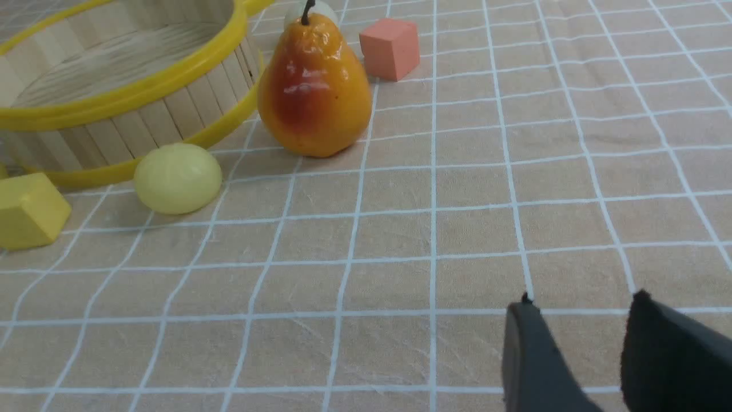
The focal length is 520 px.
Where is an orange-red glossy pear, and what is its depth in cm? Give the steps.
Position in the image: (313, 99)
Edges: (278, 43), (348, 146)
Size in pixels = √((348 - 278)² + (146 - 43)²) = 125 px
Physical size ≈ 8.0 cm
Depth = focal length · physical size / size in pixels = 520 · 8.0 / 125 = 33.3 cm
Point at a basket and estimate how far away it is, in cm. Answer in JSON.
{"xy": [115, 106], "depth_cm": 35.5}
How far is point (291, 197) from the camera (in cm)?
34.4
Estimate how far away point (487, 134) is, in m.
0.358
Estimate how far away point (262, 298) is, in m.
0.287
